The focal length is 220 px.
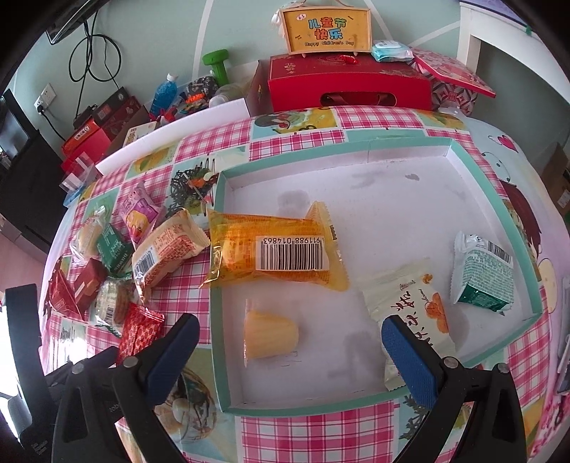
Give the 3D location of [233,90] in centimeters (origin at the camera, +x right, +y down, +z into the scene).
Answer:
(-12.0, -35.0, 37.2)

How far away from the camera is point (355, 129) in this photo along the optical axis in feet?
0.812

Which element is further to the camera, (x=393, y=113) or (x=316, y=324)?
(x=393, y=113)

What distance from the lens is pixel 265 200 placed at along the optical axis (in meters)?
0.229

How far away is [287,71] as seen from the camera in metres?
0.325

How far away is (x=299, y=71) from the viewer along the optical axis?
0.316m

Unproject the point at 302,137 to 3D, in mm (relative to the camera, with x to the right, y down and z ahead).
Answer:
(18, -147, 257)

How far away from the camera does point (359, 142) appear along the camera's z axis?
212 millimetres

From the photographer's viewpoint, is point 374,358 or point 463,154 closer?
point 374,358

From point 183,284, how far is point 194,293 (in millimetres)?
19

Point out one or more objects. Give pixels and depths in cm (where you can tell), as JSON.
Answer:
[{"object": "white-and-green packet", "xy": [481, 271]}, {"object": "cream packet", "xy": [413, 303], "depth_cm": 13.8}, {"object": "orange packet", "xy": [271, 249], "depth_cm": 14.2}, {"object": "small yellow jelly cup", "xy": [271, 333], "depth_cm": 13.7}, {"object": "shallow tray", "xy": [363, 151], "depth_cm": 21.9}, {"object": "worktop", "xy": [296, 427], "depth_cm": 13.2}]

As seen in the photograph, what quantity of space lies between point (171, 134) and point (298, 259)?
14.47 inches

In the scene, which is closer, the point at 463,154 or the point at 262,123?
the point at 463,154

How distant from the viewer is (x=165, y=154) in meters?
0.299

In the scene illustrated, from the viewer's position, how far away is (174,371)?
2.95 inches

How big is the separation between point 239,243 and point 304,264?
46mm

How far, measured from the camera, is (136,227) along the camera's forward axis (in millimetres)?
216

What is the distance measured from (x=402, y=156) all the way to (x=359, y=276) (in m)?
0.162
